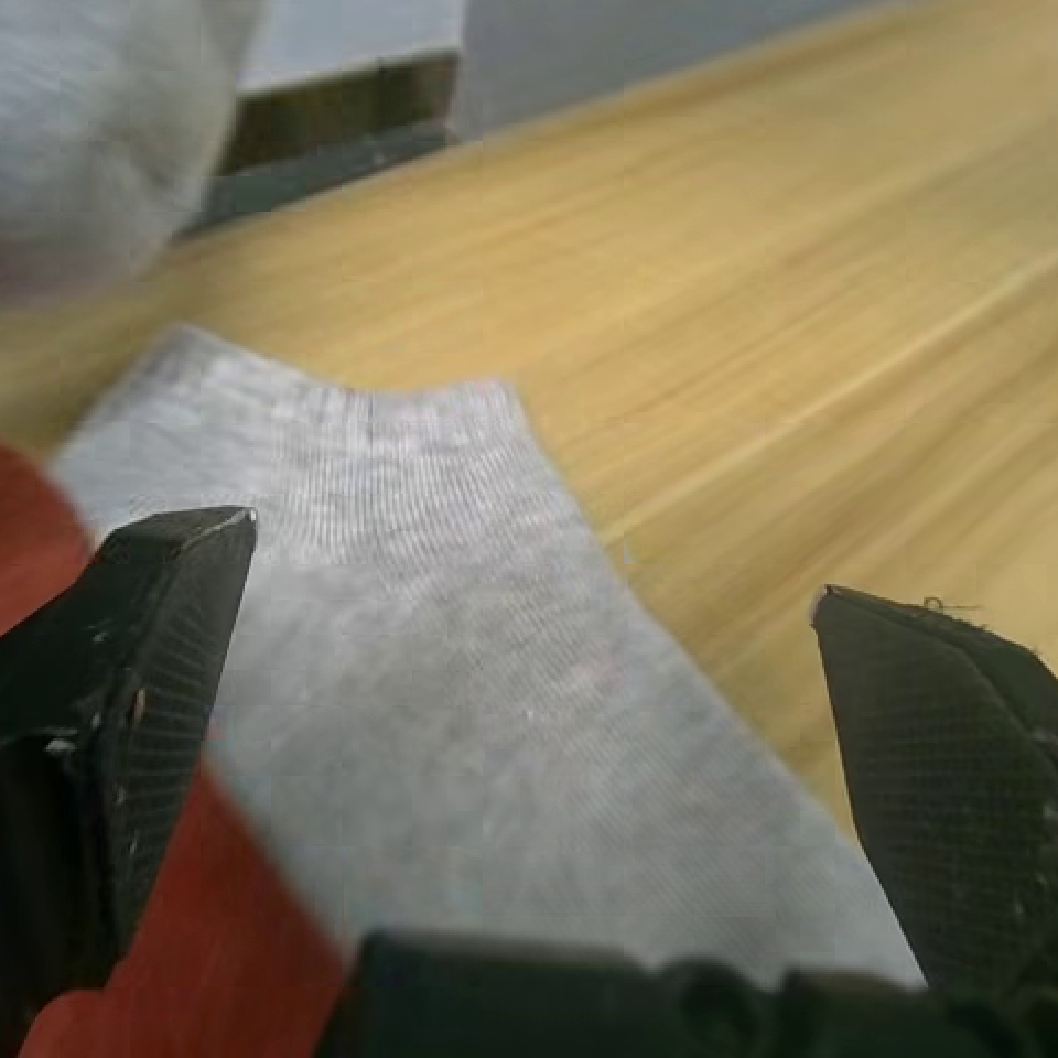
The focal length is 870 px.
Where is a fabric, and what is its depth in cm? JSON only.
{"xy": [466, 739], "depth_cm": 15.1}
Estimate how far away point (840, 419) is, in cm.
19.4
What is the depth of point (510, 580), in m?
0.170
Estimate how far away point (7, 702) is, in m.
0.064
